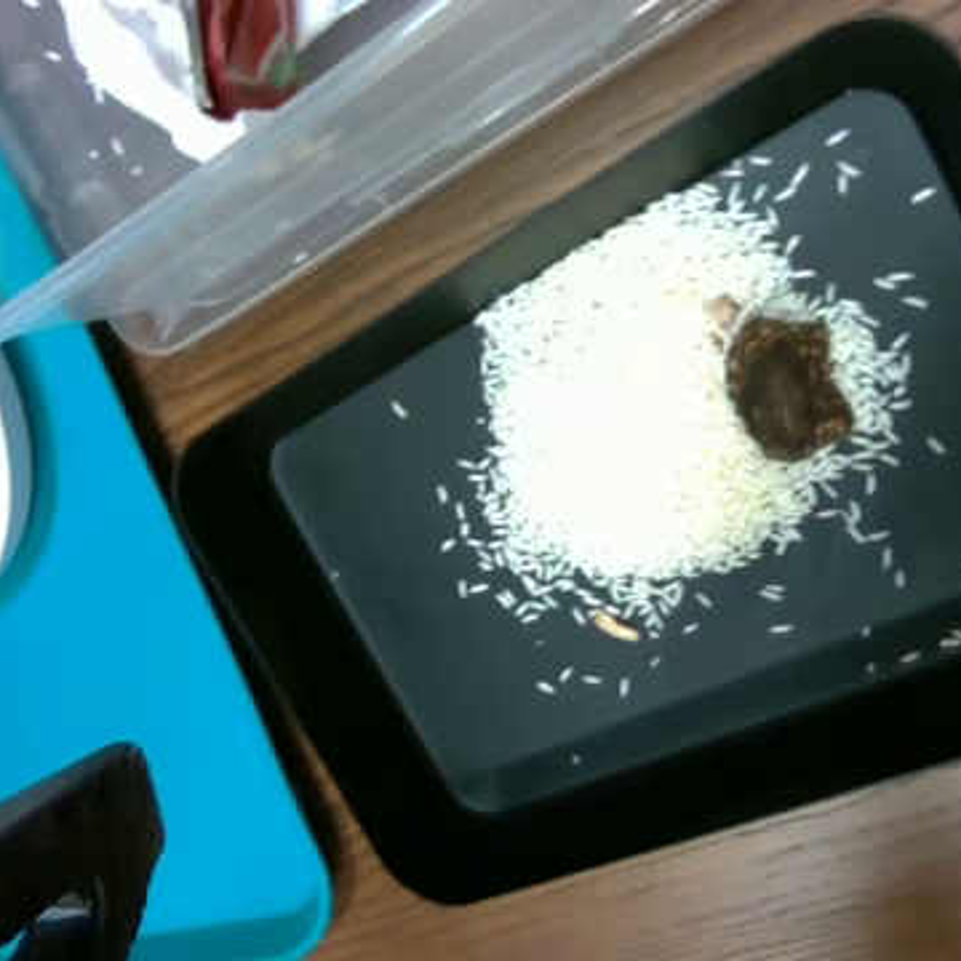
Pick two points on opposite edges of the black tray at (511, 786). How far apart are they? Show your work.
True size: about 20.3 cm
Opposite edges: (534, 217), (822, 793)
Size in the image = sqrt((822 - 534)^2 + (793 - 217)^2) = 644 px
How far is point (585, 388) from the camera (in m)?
0.28
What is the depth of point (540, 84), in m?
0.26
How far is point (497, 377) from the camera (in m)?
0.29
